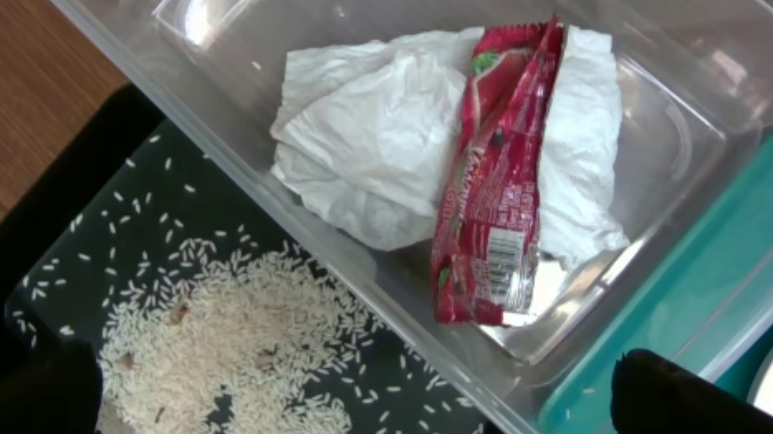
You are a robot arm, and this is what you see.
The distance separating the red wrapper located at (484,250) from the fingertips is six inches.
